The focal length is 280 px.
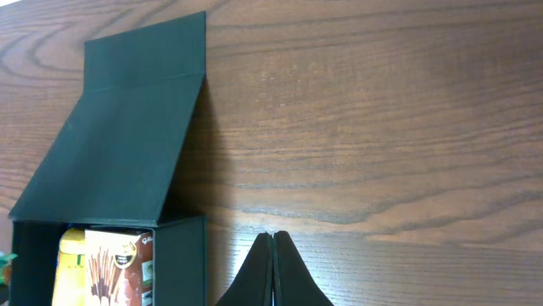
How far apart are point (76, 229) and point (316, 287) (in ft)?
1.063

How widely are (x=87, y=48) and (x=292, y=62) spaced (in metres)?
0.310

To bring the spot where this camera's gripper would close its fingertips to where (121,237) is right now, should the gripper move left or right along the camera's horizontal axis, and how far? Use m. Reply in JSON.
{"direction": "left", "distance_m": 0.128}

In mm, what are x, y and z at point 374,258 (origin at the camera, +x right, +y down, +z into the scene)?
(97, 99, 253)

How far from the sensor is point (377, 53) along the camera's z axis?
265 millimetres

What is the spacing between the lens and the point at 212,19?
330mm

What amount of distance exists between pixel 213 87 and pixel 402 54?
0.202m

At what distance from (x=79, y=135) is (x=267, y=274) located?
36.4cm

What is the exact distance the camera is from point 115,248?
0.778ft

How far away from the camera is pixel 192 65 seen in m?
0.334

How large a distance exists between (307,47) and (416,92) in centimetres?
11.6

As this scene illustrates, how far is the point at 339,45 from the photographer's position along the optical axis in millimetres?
278

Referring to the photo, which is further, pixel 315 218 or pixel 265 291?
pixel 315 218

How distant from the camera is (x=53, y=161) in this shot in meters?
0.328

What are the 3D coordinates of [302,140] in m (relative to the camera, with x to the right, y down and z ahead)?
(0.034, -0.011, 0.283)

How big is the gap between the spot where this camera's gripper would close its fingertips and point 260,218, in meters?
0.200

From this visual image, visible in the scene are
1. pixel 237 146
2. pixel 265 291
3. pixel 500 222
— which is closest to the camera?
pixel 265 291

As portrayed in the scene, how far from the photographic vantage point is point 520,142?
0.733ft

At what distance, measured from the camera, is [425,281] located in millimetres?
238

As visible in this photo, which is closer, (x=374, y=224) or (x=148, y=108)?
(x=374, y=224)

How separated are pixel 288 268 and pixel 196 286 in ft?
0.866

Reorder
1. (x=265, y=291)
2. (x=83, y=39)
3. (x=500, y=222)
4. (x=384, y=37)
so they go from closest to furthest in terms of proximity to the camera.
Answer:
(x=265, y=291)
(x=500, y=222)
(x=384, y=37)
(x=83, y=39)

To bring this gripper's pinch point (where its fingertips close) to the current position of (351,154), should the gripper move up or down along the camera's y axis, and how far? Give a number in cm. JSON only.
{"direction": "up", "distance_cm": 3.2}

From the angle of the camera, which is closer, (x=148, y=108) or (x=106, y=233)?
(x=106, y=233)

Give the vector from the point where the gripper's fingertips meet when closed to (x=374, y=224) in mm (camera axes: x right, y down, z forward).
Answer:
(98, 33, 160)

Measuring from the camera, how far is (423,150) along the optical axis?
0.807 ft

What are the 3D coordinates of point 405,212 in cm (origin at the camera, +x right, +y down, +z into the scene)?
(12.4, 5.5, 24.7)
